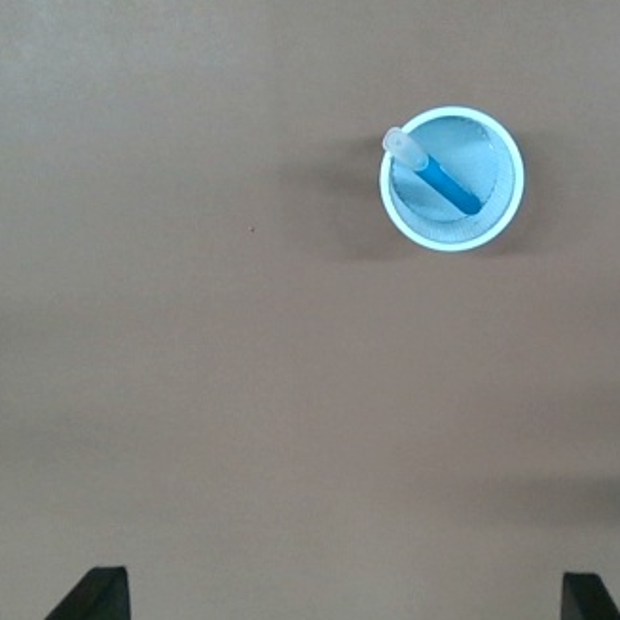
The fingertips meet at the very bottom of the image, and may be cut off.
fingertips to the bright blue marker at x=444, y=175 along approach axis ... 36 centimetres
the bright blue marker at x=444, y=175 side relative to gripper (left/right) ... right
